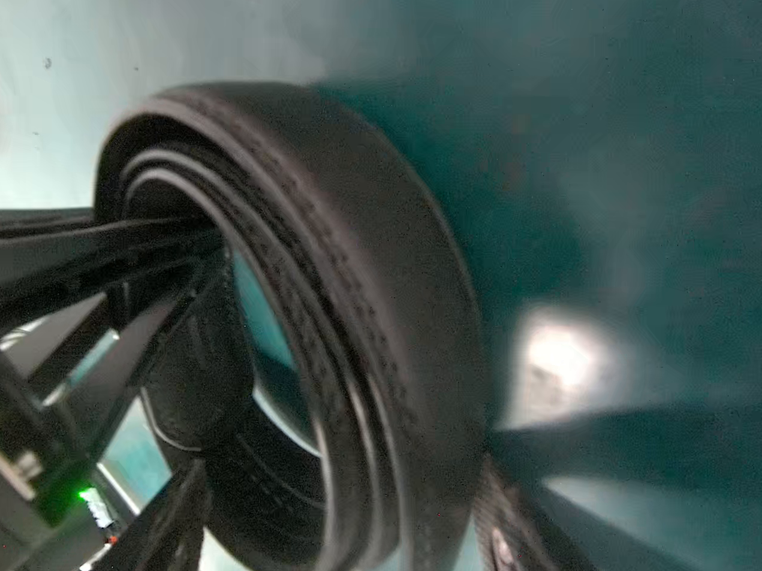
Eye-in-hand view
What's the left-right, up-down, front-back correction to get the jaws on the loose coil located at column 367, row 252? Roughly is fine.
Answer:
1 centimetre right, 6 centimetres up, 0 centimetres back
